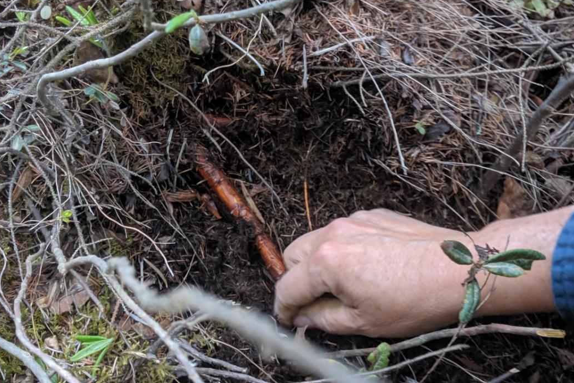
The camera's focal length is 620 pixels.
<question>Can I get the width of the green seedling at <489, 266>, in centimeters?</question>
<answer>5 centimeters</answer>
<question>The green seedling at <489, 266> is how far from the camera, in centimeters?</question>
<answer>About 39 centimeters.</answer>
